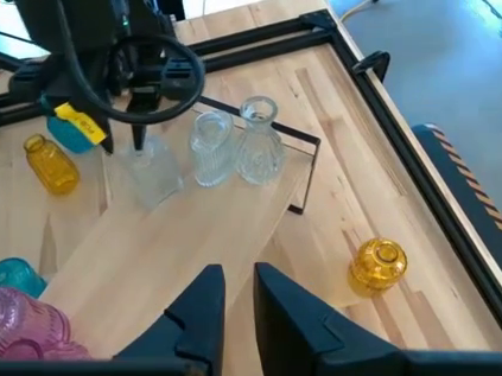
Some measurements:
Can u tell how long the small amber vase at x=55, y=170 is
11.6 cm

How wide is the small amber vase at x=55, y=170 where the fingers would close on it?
5.7 cm

